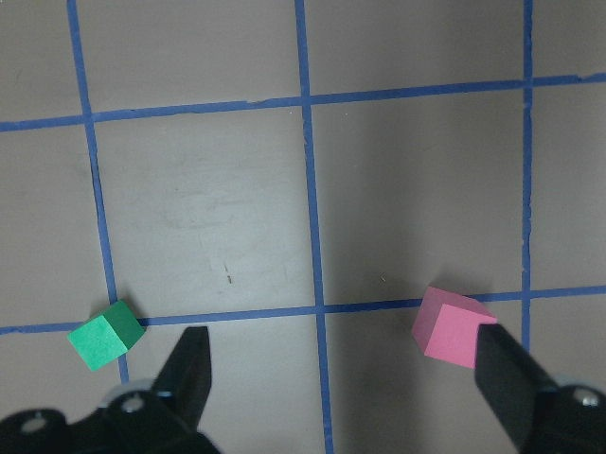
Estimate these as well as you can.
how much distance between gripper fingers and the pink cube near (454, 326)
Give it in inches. approximately 12.9 inches
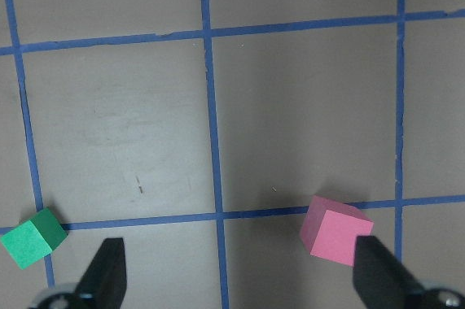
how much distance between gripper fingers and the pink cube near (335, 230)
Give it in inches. approximately 12.7 inches
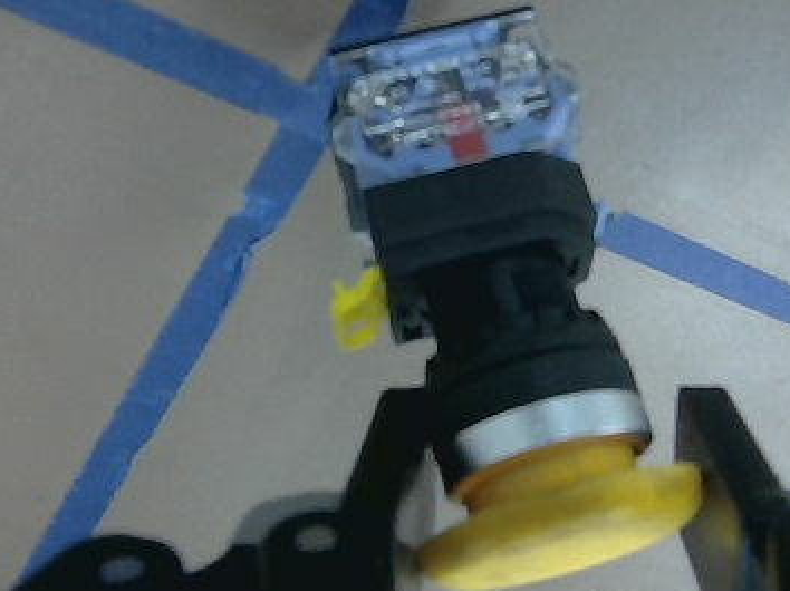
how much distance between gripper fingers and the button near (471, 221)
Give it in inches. approximately 1.6 inches
